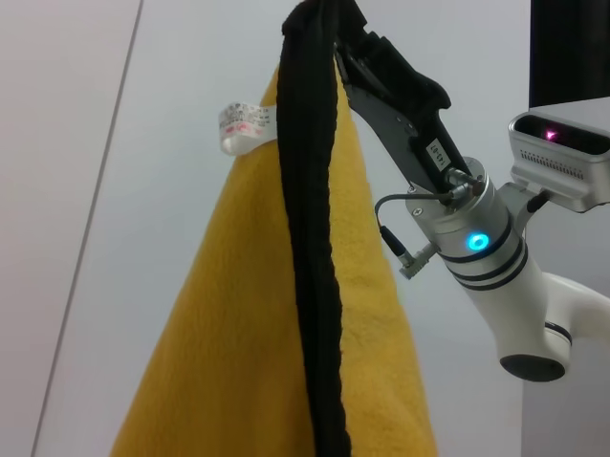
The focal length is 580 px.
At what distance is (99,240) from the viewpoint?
602mm

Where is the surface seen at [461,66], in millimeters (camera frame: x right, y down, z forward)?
(262, -272, 989)

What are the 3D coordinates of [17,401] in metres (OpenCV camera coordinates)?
(-0.251, 0.151, 0.511)

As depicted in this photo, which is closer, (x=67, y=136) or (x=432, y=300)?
(x=67, y=136)

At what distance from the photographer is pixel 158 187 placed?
688 mm

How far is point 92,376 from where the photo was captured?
23.37 inches

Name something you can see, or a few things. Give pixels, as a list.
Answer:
- towel [238, 343]
- white care tag [244, 123]

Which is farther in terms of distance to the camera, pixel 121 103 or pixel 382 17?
pixel 382 17

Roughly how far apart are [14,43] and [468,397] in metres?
0.74

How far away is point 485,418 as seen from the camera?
2.837 ft

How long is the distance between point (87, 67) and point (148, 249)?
20.8cm

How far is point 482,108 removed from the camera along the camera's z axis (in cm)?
96.4

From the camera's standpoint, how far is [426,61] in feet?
3.29

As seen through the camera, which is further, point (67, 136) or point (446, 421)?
point (446, 421)

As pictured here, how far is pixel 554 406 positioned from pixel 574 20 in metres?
2.51

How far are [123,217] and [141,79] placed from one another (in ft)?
0.52

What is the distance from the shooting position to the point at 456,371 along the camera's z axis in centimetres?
88.5

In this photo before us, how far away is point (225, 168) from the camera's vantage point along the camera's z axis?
2.708 feet
